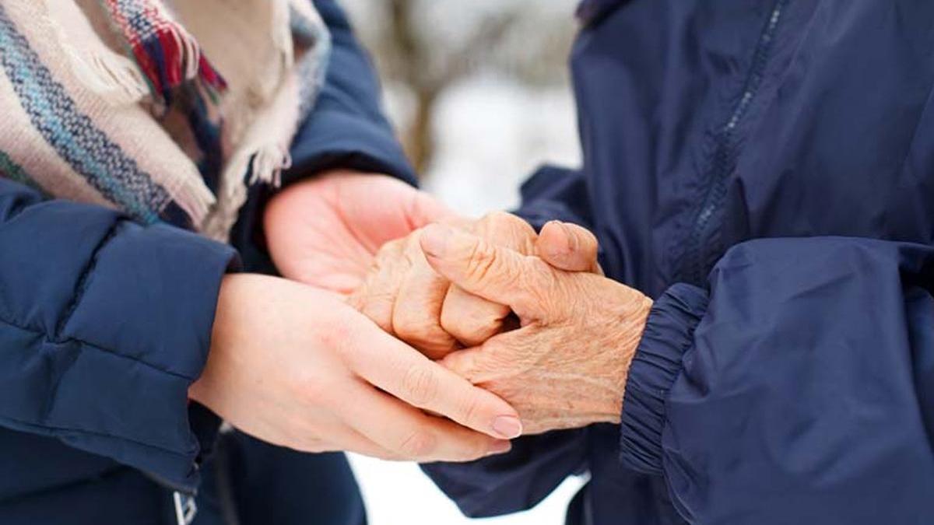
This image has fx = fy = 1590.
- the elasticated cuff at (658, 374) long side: 3.9 in
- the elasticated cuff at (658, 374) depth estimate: 32.5 in
